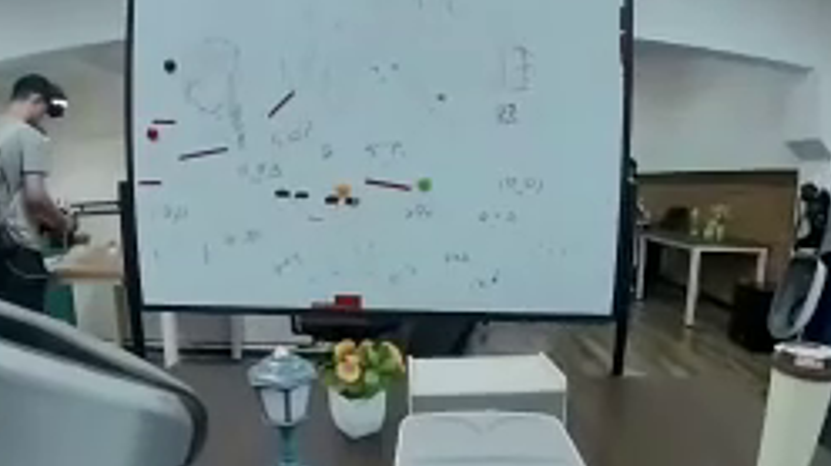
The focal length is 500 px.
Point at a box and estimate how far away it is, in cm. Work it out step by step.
Position in the image: (510, 380)
Edges: (410, 387), (564, 387)
Size in pixels = 564 - 410 = 154 px
Physical size ≈ 23.5 cm
Depth = focal length * physical size / size in pixels = 500 * 23.5 / 154 = 76.3 cm
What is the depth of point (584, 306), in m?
1.141
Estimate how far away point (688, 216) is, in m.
4.655
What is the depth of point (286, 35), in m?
1.033
